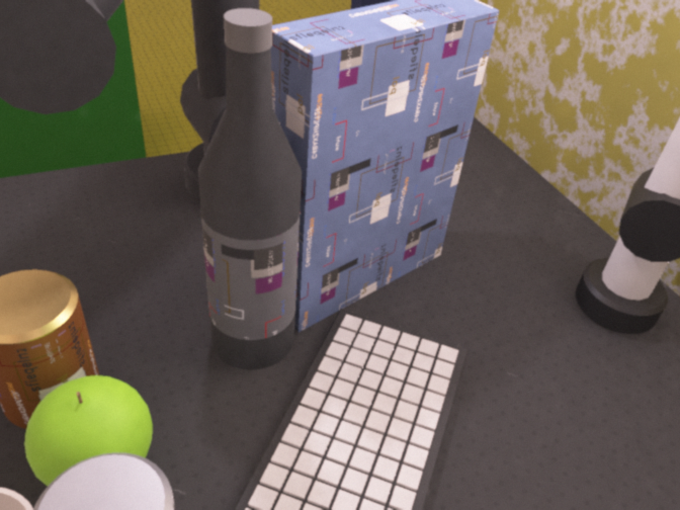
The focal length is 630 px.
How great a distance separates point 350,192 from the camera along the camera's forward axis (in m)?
0.534

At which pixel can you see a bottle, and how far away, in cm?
[250, 207], 44.9 cm

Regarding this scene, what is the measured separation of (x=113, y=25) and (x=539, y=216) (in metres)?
1.307

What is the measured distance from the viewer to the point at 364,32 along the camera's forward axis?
0.463m

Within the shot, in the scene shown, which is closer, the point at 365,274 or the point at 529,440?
the point at 529,440

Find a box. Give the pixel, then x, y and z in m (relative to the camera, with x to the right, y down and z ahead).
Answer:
(375, 138), at (0.030, -0.096, 0.516)

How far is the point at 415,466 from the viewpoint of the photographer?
48.7 cm

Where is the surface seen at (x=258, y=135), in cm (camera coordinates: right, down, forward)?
(-5.5, -8.2, 43.2)

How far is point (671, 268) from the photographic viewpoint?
68.9 centimetres

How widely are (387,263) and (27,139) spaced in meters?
1.445

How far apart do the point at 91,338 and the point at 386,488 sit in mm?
299

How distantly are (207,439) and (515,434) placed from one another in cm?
25.8

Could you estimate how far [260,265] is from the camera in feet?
1.594

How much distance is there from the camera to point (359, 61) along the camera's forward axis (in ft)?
1.492

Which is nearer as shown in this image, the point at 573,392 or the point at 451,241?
the point at 573,392

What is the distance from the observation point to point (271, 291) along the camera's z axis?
50.9cm

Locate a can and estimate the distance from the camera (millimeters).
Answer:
(29,338), 438 millimeters

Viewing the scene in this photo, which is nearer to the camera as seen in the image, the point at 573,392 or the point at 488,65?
the point at 573,392

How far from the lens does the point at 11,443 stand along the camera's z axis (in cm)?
49.4

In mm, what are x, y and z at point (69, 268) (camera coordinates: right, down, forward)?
(-273, 14, 645)
